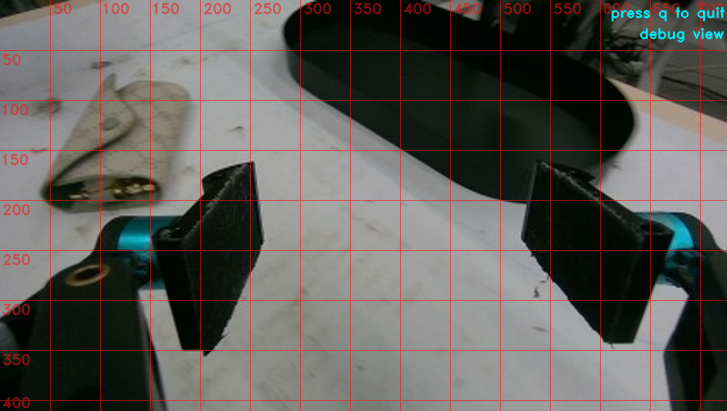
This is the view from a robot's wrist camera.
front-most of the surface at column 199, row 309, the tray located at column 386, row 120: the surface at column 199, row 309
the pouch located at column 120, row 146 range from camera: 226 mm
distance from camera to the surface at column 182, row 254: 70 mm
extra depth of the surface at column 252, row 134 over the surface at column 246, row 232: 178 mm
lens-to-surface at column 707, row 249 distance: 76 mm
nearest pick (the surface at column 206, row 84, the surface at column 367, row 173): the surface at column 367, row 173
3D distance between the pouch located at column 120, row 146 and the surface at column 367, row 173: 154 mm
